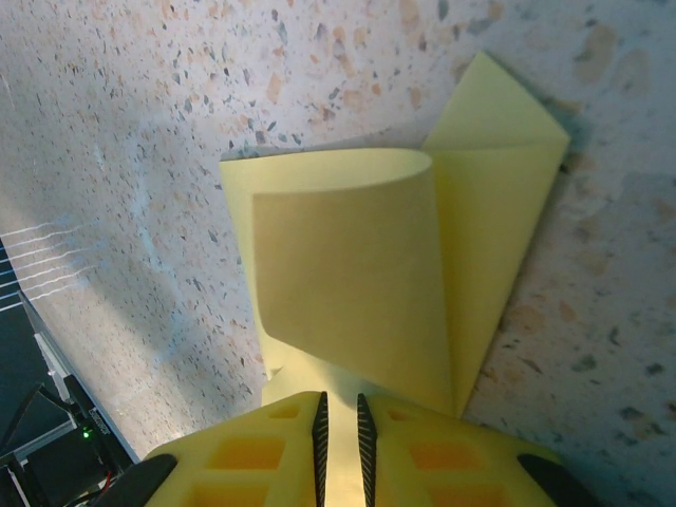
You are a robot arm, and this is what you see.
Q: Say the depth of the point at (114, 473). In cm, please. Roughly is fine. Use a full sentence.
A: From where the picture was taken, the point at (114, 473) is about 42 centimetres away.
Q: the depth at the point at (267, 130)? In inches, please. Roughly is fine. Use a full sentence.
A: The depth of the point at (267, 130) is 3 inches.
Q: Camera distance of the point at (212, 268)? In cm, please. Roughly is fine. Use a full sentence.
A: The range from the camera to the point at (212, 268) is 12 centimetres.
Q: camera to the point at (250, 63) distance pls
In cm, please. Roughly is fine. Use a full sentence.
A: In this image, the depth of the point at (250, 63) is roughly 8 centimetres.
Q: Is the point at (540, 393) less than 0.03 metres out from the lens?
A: nope
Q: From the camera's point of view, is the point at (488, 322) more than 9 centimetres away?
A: nope
